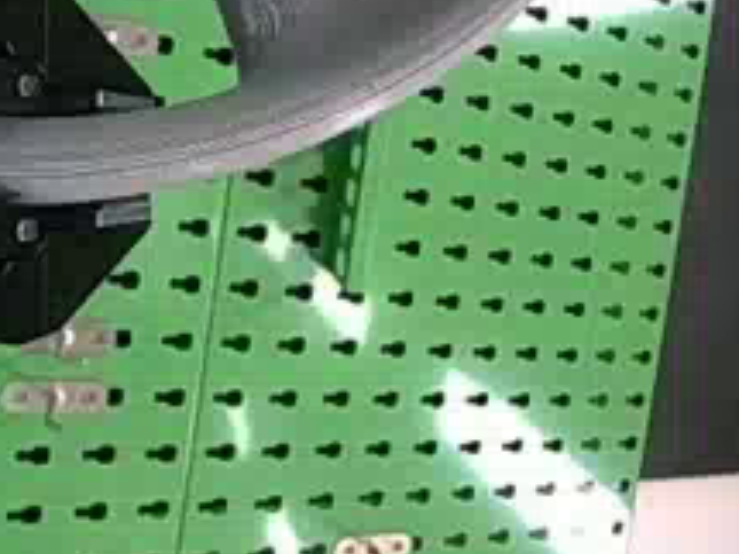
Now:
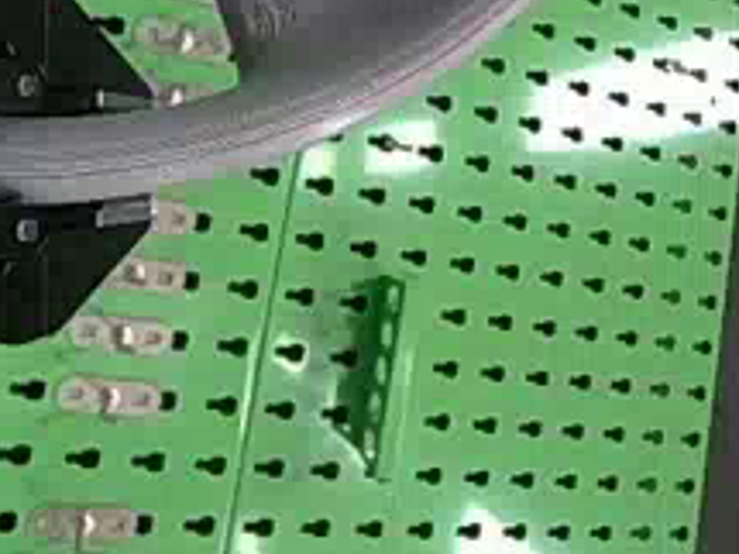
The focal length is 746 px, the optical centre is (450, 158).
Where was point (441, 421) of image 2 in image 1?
[405, 296]
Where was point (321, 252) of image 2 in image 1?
hidden
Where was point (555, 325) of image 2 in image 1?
[518, 205]
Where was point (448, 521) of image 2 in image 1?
[412, 392]
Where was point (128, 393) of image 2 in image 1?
hidden
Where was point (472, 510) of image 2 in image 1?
[436, 381]
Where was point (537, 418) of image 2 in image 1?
[500, 294]
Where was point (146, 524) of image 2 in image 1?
[117, 397]
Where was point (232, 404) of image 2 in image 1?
[195, 281]
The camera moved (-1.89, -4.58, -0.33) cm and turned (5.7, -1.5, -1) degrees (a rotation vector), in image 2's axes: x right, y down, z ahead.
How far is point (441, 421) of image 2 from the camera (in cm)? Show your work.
Same point in image 1: (405, 296)
Lens distortion: small
Corrected for the turn = (405, 296) rotated by (-5.7, 1.5, 1) degrees = (421, 374)
Disparity in y = 374 - 421 = -47 px
Pixels from centre = 374 - 158 = 216 px
Depth = (focal length × move down - pixels from centre × move ahead) / disparity = (746 × (-4.58) - 216 × (-0.33)) / (-47) = (-3416.68 - (-71.28)) / (-47) = -3345.4 / (-47) = 71.2 cm
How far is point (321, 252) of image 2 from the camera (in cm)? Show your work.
Same point in image 1: hidden, so can't triangulate
Estimated depth ≈ 66.7 cm
